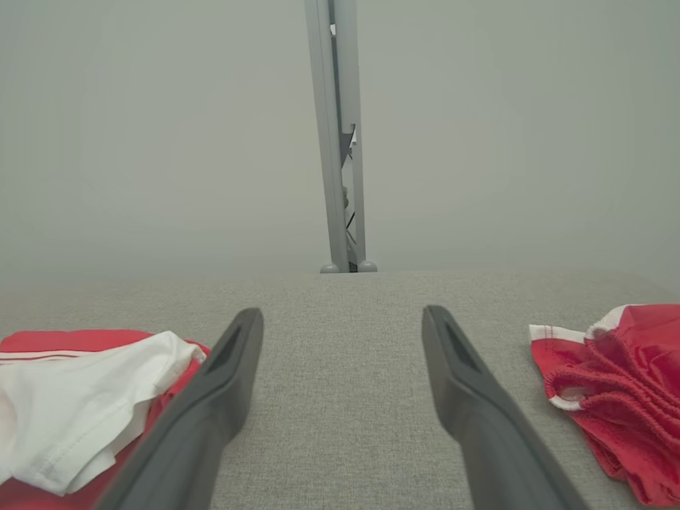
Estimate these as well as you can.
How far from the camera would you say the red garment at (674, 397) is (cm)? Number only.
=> 23.8
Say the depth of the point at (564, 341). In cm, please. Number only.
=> 30.6
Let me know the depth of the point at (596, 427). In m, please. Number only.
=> 0.240
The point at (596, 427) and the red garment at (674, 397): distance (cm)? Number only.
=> 5.3
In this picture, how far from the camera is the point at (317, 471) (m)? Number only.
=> 0.235
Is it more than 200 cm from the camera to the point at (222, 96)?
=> no
